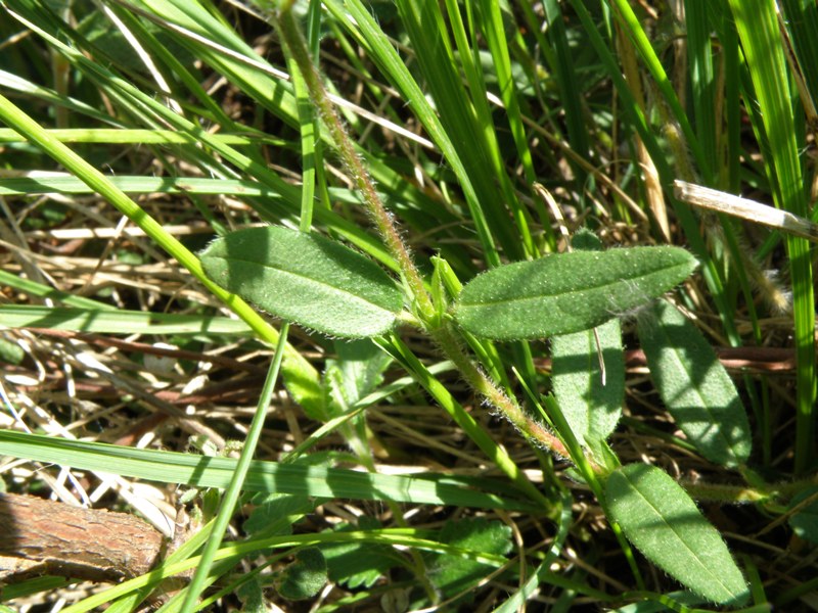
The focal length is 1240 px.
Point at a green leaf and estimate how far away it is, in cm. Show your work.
Pixel: (566, 290)
Edge pixels: (454, 315), (695, 262)
Span in pixels = √((695 − 454)² + (315 − 262)²) = 247 px
Real span ≈ 2.9 cm
Depth = focal length × real span ÷ span in pixels = 1240 × 2.9 ÷ 247 = 14.6 cm
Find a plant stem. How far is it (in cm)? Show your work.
Pixel: (353, 159)
Edge pixels: (279, 12), (429, 316)
Span in pixels = √((429 − 279)² + (316 − 12)²) = 339 px
Real span ≈ 3.9 cm
Depth = focal length × real span ÷ span in pixels = 1240 × 3.9 ÷ 339 = 14.3 cm
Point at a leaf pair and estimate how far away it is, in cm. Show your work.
Pixel: (480, 308)
Edge pixels: (206, 271), (688, 275)
Span in pixels = √((688 − 206)² + (275 − 271)²) = 482 px
Real span ≈ 5.8 cm
Depth = focal length × real span ÷ span in pixels = 1240 × 5.8 ÷ 482 = 14.9 cm
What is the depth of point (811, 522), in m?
0.174
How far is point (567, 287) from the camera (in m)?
0.147
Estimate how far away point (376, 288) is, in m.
0.153
